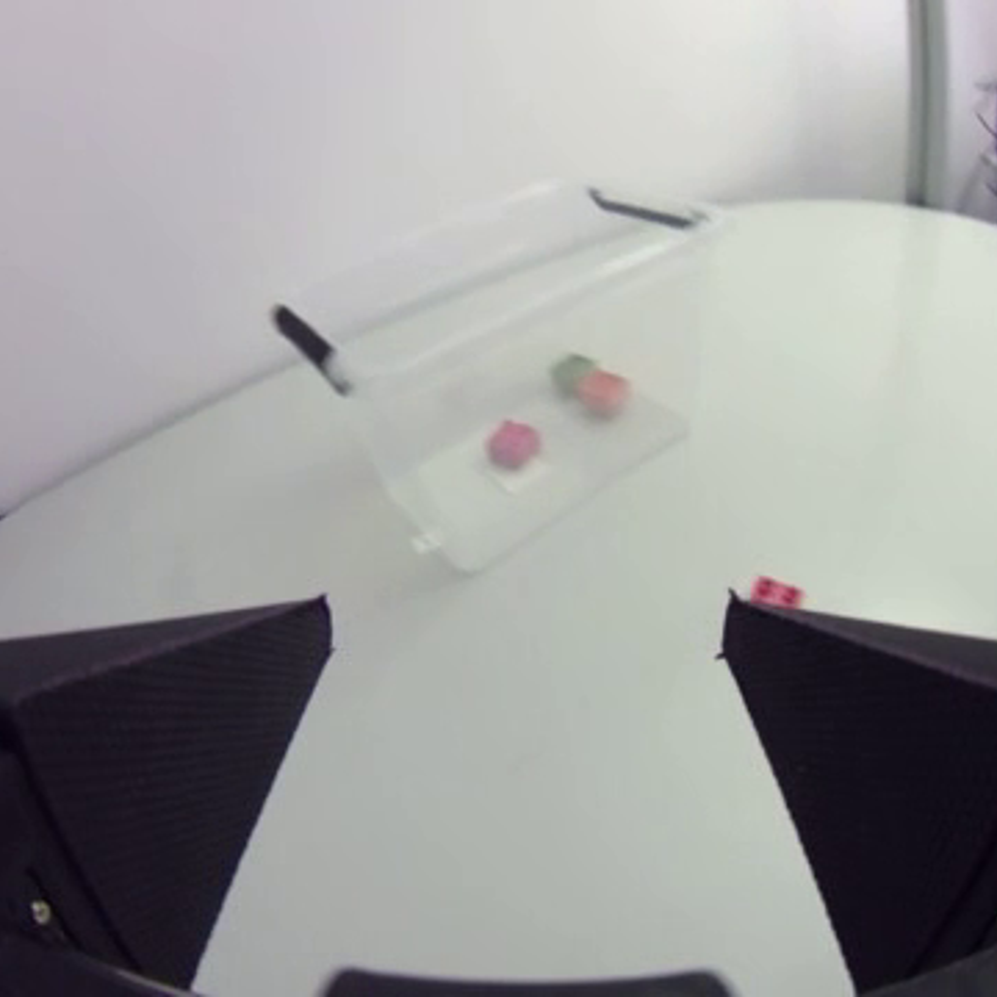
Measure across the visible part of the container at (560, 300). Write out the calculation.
Actual size ≈ 23.5 cm
Opposite edges: (463, 217), (625, 472)
Size in the image = sqrt((625 - 463)^2 + (472 - 217)^2) = 302 px
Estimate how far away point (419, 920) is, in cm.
24.3
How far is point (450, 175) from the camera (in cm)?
69.7
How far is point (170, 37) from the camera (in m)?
0.454
